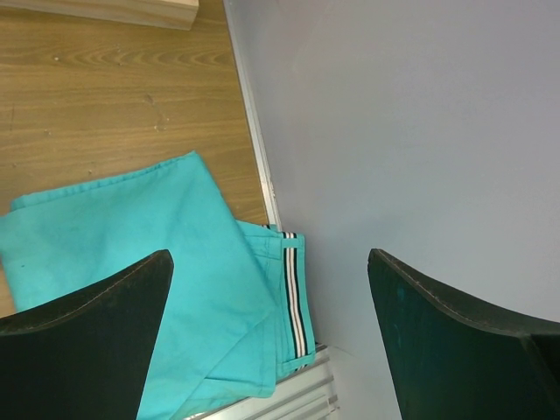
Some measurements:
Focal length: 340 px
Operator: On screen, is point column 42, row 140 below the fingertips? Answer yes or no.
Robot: no
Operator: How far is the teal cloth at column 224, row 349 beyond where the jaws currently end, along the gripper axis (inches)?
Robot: 2.2 in
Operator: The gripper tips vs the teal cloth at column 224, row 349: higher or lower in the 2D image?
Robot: higher
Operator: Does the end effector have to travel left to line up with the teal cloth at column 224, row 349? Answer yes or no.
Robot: yes
